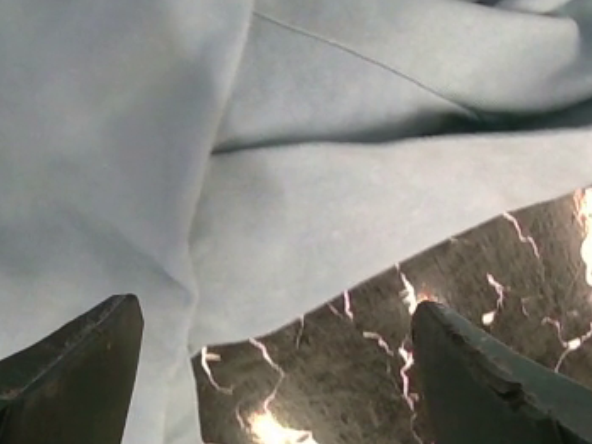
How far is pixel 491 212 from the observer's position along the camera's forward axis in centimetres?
24.4

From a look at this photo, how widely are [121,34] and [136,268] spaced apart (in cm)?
6.8

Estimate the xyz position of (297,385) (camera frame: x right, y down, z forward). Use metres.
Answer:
(0.001, 0.068, 0.273)

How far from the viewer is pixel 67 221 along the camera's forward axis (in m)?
0.198

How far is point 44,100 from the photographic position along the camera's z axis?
0.185 m

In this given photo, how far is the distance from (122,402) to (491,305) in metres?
0.197

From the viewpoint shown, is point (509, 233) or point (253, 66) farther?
point (509, 233)

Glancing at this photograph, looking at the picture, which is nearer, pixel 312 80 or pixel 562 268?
pixel 312 80

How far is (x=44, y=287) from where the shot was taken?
0.674ft

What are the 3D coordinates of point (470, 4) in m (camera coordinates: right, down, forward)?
(0.056, -0.070, 0.212)

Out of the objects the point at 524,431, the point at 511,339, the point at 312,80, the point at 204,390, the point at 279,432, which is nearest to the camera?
the point at 524,431

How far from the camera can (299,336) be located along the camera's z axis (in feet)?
0.863

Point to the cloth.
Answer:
[80, 119]

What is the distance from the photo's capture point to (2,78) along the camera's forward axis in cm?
18.4

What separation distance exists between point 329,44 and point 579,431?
152mm

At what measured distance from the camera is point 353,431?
295mm

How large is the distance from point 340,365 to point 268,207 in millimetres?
96

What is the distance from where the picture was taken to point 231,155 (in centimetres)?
20.2
